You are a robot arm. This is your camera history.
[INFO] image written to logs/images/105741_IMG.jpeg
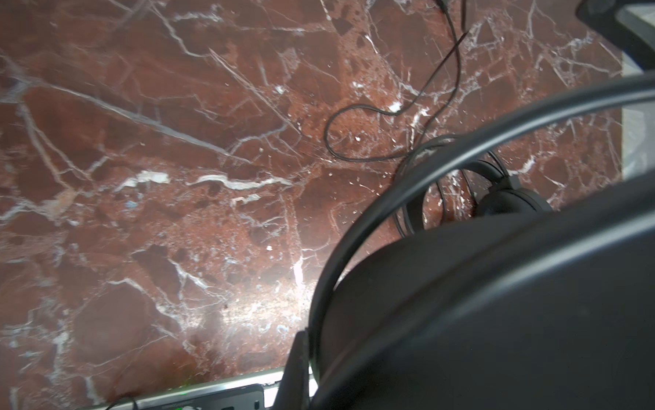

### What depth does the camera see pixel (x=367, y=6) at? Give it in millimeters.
Roughly 363 mm.

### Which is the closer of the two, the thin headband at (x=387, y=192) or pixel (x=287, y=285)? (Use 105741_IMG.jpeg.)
The thin headband at (x=387, y=192).

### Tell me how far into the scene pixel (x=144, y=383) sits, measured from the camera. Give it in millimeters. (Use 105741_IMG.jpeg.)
Roughly 279 mm.

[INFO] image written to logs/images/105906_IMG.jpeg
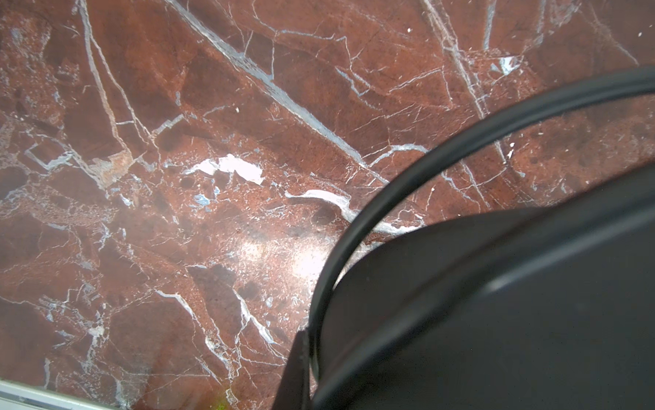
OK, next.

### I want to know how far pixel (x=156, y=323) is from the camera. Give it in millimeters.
Roughly 201 mm.

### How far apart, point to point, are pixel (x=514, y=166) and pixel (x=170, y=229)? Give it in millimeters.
Roughly 252 mm.

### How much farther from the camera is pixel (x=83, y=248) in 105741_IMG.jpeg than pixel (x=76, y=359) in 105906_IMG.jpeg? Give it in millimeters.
50 mm.

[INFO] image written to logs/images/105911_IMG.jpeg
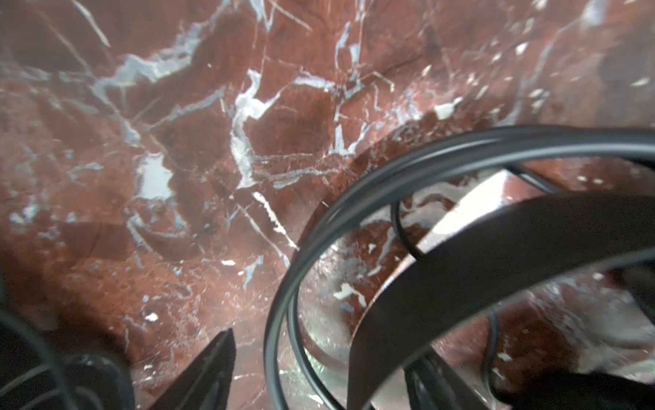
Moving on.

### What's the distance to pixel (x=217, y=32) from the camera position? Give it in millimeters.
Roughly 82 mm.

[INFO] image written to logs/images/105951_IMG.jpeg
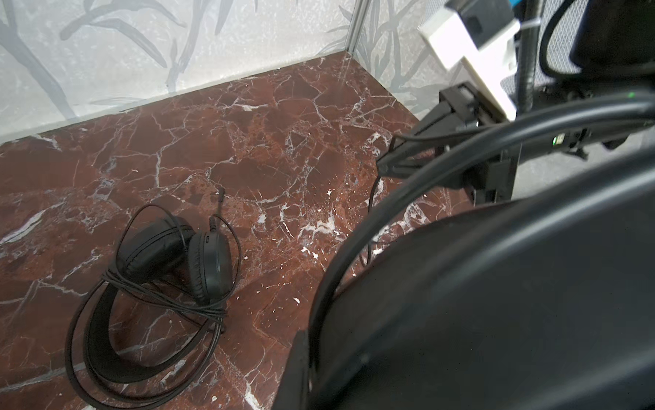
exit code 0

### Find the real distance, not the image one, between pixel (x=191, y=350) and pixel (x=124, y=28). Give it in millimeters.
Roughly 564 mm.

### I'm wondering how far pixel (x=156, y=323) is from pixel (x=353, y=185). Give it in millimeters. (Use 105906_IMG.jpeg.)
Roughly 195 mm.

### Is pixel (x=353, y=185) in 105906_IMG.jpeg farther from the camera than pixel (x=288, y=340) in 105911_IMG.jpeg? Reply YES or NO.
YES.

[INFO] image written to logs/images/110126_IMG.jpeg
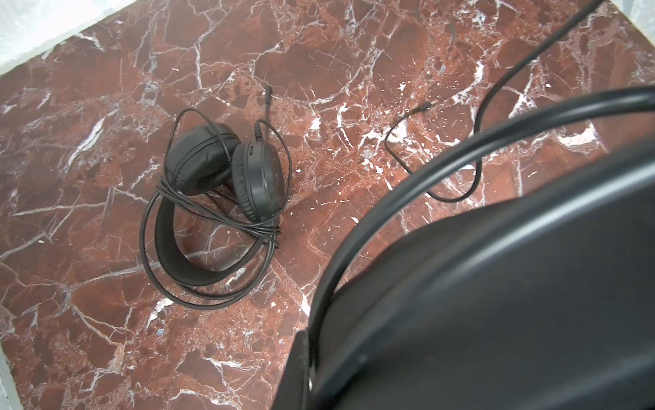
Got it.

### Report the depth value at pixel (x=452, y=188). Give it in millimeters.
Roughly 392 mm.

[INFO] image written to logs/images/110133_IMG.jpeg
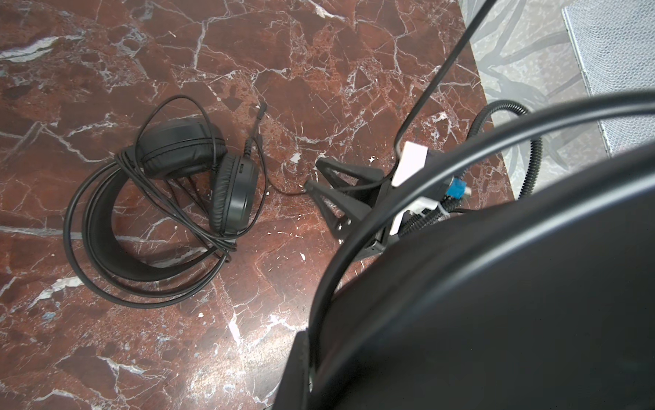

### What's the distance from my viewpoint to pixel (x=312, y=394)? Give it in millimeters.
Roughly 67 mm.

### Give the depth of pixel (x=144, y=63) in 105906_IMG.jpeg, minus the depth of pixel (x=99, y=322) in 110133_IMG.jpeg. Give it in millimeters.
-141 mm.

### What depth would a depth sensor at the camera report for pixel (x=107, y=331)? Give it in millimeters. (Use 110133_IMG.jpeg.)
Roughly 298 mm.

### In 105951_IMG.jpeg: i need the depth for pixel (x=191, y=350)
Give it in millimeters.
Roughly 339 mm.

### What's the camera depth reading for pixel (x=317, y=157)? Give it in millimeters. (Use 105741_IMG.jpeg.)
Roughly 341 mm.

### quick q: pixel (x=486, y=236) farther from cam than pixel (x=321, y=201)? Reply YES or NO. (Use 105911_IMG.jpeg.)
NO.

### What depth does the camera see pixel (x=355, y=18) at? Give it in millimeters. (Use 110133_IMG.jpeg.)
Roughly 531 mm.

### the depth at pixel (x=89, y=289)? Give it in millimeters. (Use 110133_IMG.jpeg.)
Roughly 297 mm.

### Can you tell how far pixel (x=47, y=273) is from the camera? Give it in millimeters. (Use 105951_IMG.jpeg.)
Roughly 354 mm.

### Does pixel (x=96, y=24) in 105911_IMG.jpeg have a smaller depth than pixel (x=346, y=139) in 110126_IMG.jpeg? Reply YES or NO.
YES.

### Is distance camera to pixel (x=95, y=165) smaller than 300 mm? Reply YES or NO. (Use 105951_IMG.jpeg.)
NO.

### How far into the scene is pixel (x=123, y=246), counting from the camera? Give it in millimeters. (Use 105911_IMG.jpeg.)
Roughly 115 mm.

